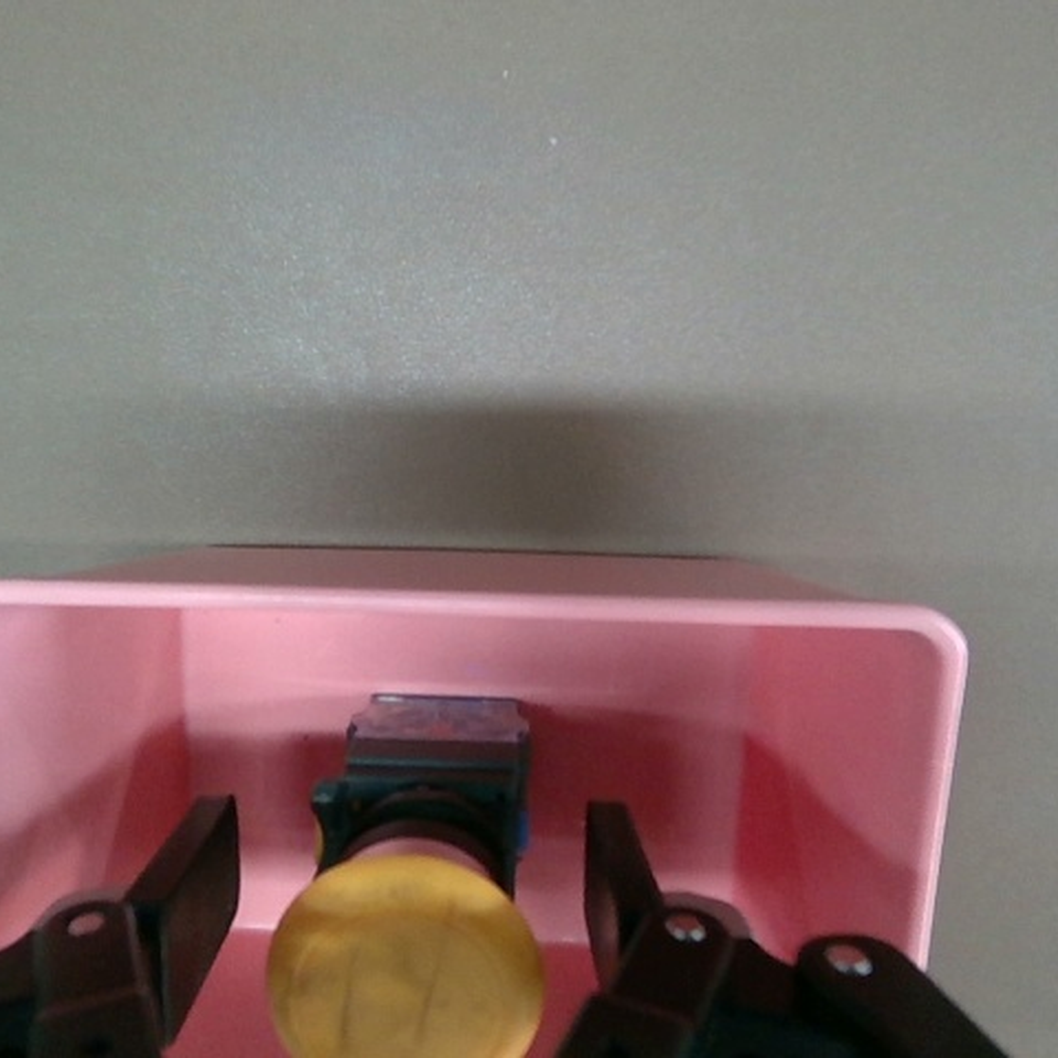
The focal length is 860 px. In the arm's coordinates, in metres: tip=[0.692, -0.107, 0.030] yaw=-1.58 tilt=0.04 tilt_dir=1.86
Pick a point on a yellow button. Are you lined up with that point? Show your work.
Yellow button: at (404, 964)
Going straight down, the gripper lands at: (416, 842)
Gap right in the picture ≈ 0.004 m
Gap up in the picture ≈ 0.008 m (measured parallel to the ground, though from here the point appears below the landing spot)
Picture right, in the arm's axes = (cos(yaw), sin(yaw)) = (cos(-1.58), sin(-1.58)) = (-0.009, -1.000)
Picture up, in the arm's axes = (-sin(yaw), cos(yaw)) = (1.000, -0.009)
Move = gap right × picture right + gap up × picture up = 0.004 × (-0.009, -1.000) + 0.008 × (1.000, -0.009) = (0.008, -0.004) m
Goal = tip + move = (0.692, -0.107) + (0.008, -0.004) = (0.700, -0.111) m
Length of the move = √(0.008² + (-0.004)²) = 0.009 m
Lined up (within 0.02 m)? 0.009 < 0.02, so yes
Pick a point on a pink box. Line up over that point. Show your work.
Pink box: at (444, 609)
Going straight down, the gripper lands at: (416, 842)
Gap right in the picture ≈ 0.009 m
Gap up in the picture ≈ 0.054 m
Picture right, in the arm's axes = (cos(yaw), sin(yaw)) = (cos(-1.58), sin(-1.58)) = (-0.009, -1.000)
Picture up, in the arm's axes = (-sin(yaw), cos(yaw)) = (1.000, -0.009)
Move = gap right × picture right + gap up × picture up = 0.009 × (-0.009, -1.000) + 0.054 × (1.000, -0.009) = (0.054, -0.009) m
Goal = tip + move = (0.692, -0.107) + (0.054, -0.009) = (0.746, -0.116) m
Length of the move = √(0.054² + (-0.009)²) = 0.055 m
Lined up before moving (within 0.02 m)? 0.055 ≥ 0.02, so no
